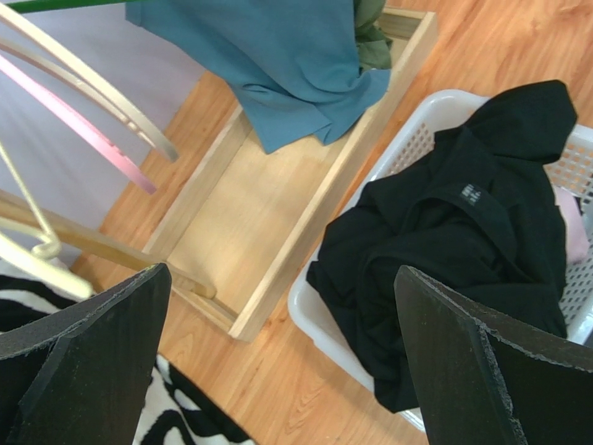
Operator: which way from the black garment @ x=458, y=218 are the jaws in the image, right or left?
Robot: left
Operator: Would the fingertips end up beyond the black garment @ x=458, y=218 if the gripper moved forward exactly 70mm? (Y/N)
Robot: N
